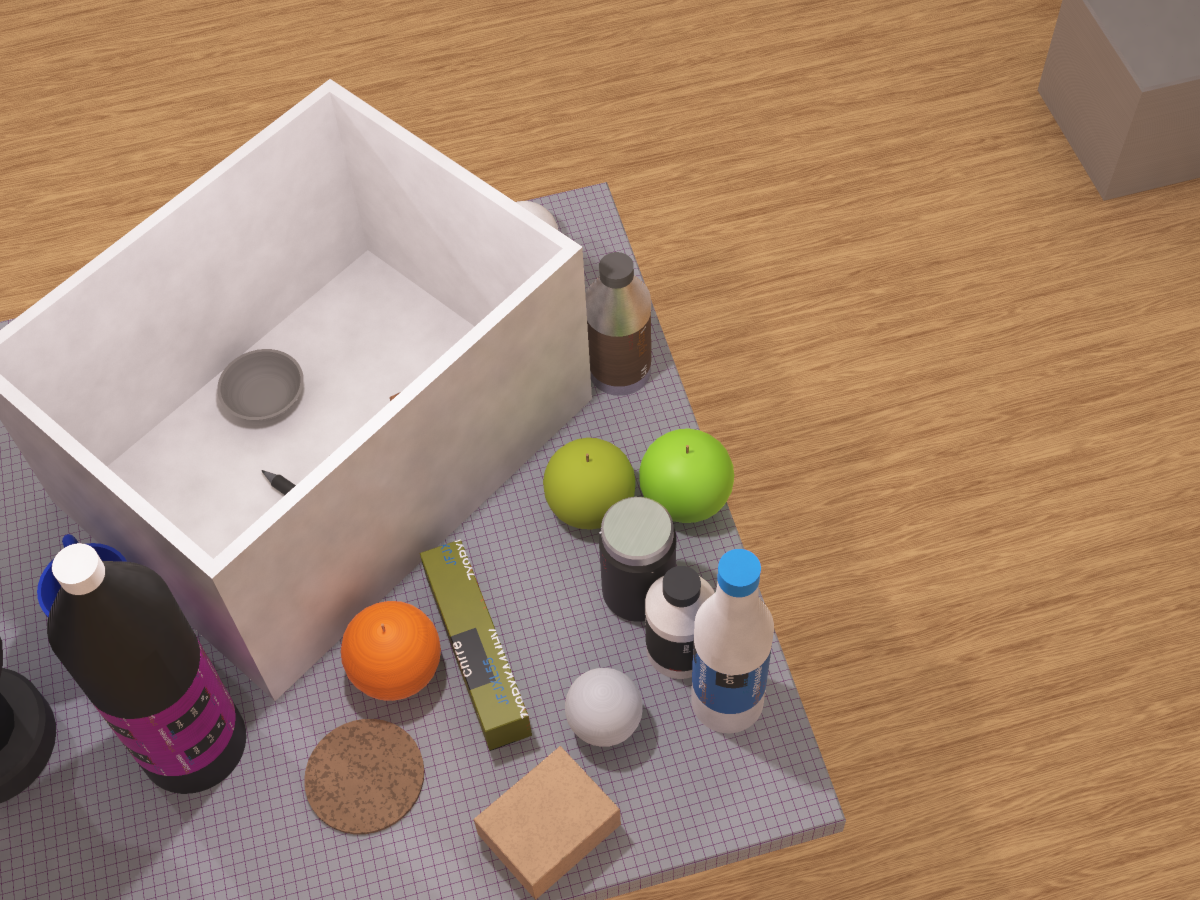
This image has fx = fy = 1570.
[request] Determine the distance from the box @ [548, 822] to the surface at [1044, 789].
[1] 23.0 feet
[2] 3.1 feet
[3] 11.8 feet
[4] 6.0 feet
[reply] [2] 3.1 feet
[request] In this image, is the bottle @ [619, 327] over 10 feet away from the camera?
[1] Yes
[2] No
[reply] [2] No
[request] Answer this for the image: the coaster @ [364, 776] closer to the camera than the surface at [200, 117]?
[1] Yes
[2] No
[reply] [1] Yes
